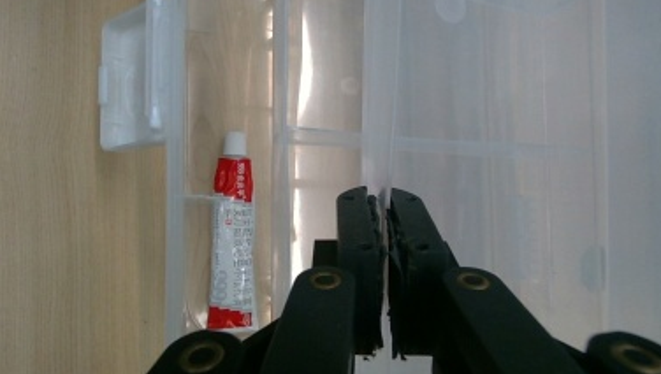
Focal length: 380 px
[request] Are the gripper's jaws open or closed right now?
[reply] Closed, or very nearly so.
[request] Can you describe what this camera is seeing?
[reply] A black gripper reaches in from the bottom of the view over a clear plastic container with compartments, which sits on a light wood-look surface. A red and white tube with a white cap lies in one of the compartments on the left, and the other visible compartments look empty.
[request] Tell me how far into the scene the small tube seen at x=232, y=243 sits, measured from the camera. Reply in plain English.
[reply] About 25.2 centimetres from the camera.
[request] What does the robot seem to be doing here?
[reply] It seems to be working at a clear compartmented container, perhaps to pick up or put away a tube or to move the lid.
